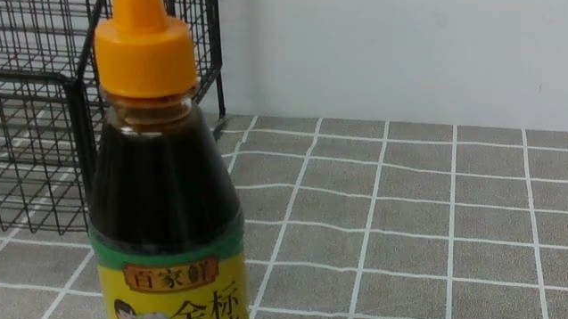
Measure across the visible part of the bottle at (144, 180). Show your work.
Real size ≈ 4.8 cm
Endpoints: (91, 184), (228, 176)
Apparent size = sqrt((228 - 91)^2 + (184 - 176)^2) = 137 px
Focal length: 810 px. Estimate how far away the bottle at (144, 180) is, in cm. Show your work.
Depth = focal length * real size / apparent size = 810 * 4.8 / 137 = 28.4 cm
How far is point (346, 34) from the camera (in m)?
0.56
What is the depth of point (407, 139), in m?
0.57
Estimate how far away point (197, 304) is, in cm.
30.3
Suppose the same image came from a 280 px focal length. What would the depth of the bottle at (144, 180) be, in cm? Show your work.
Depth = focal length * real size / apparent size = 280 * 4.8 / 137 = 9.8 cm
